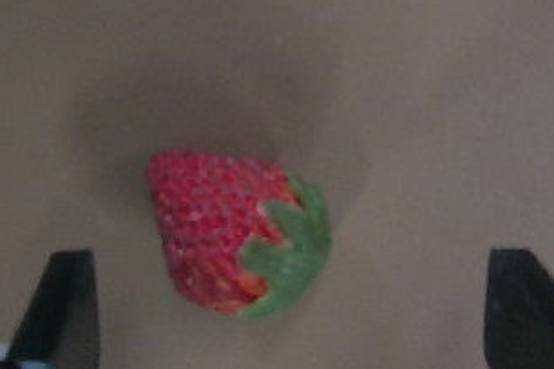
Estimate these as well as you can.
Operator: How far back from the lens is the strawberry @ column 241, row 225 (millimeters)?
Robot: 159 mm.
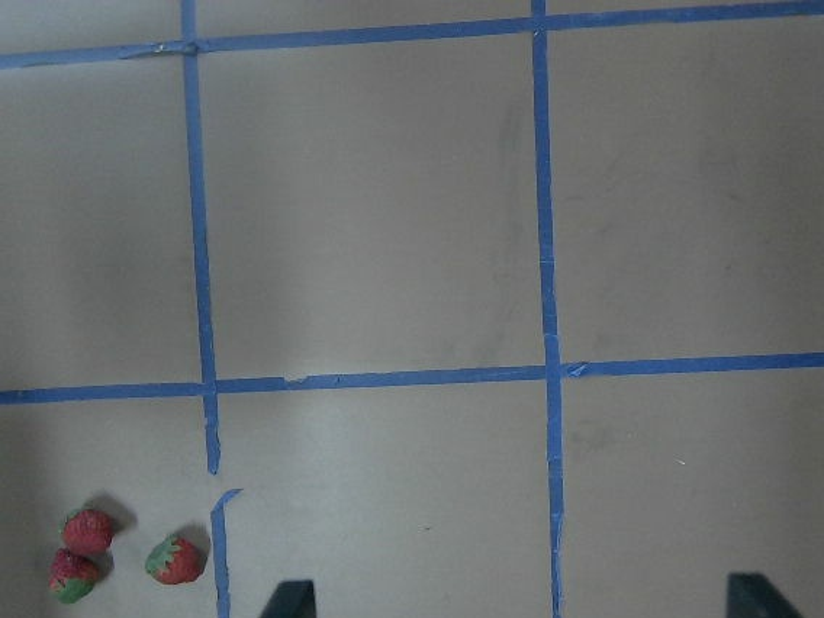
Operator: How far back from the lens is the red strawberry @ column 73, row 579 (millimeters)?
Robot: 465 mm.
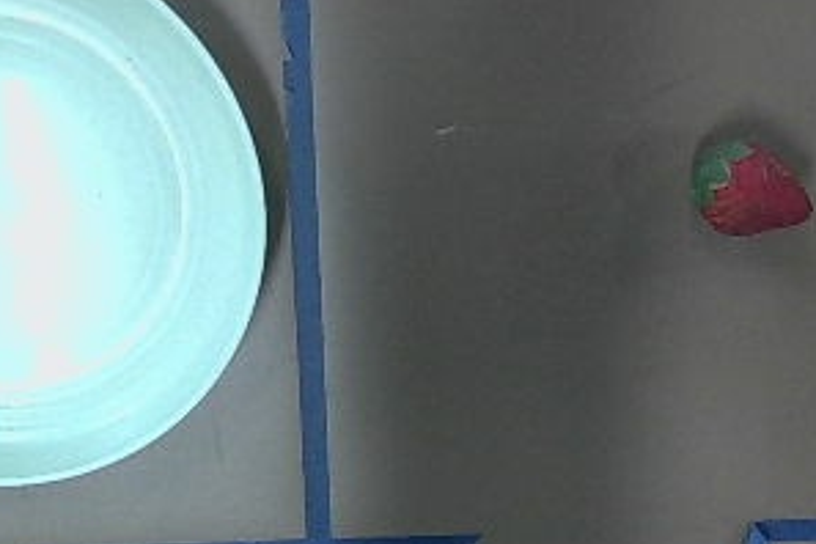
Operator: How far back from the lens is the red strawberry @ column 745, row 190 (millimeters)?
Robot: 425 mm.
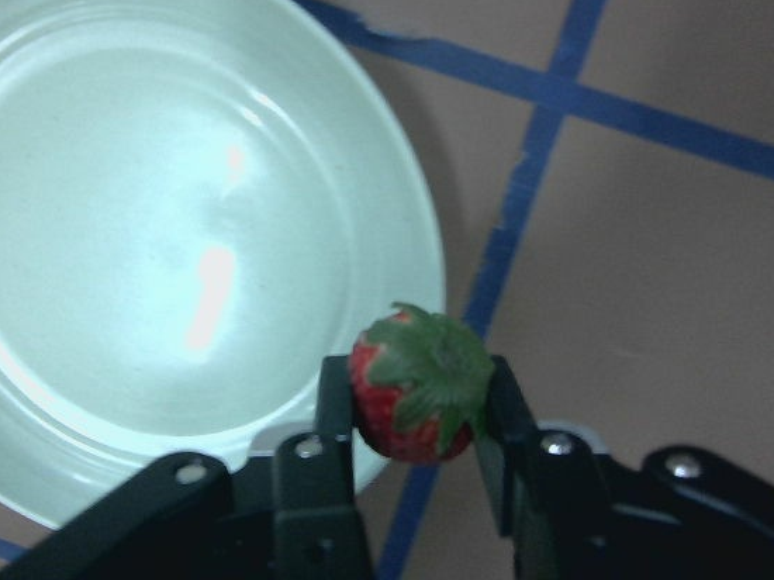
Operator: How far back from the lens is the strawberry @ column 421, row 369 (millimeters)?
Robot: 128 mm.
